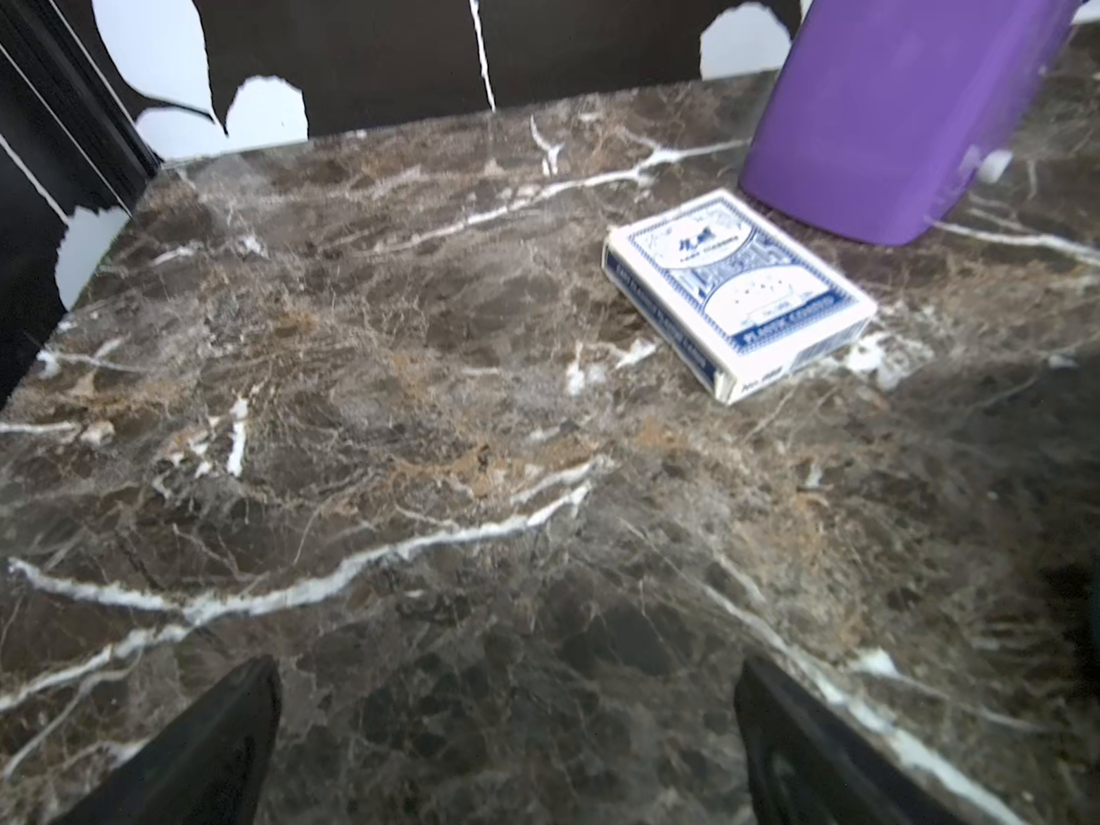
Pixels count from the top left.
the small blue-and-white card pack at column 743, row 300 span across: 9 centimeters
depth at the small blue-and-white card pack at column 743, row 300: 19 centimeters
